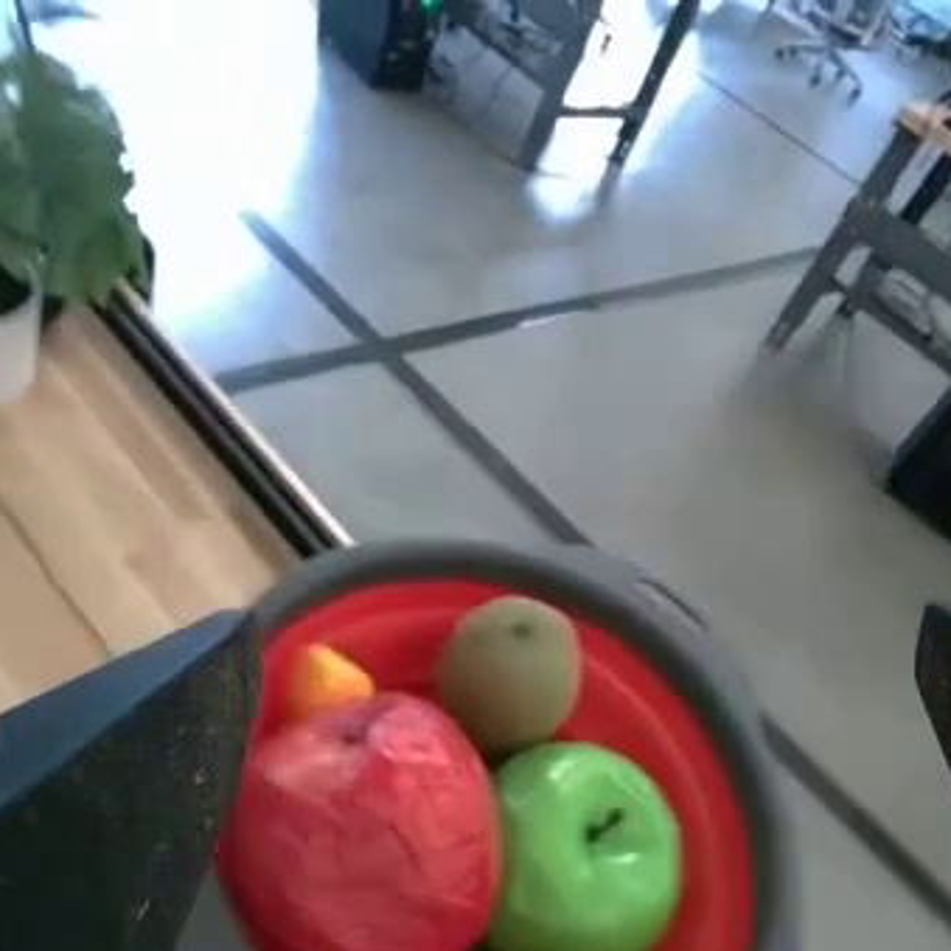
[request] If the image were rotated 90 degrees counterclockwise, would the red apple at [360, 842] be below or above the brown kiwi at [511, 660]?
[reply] below
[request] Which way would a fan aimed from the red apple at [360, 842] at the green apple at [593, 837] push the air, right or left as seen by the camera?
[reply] right
